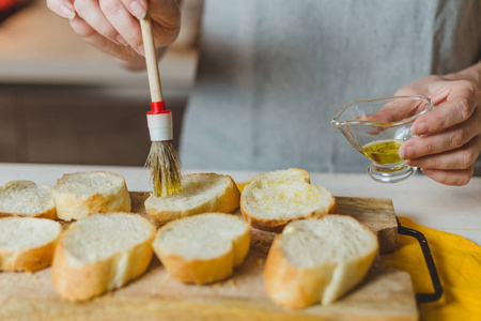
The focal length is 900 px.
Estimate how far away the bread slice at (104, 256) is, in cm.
65.5
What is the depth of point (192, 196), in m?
0.748
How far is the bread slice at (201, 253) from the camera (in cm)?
66.4
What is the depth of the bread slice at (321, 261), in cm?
63.9
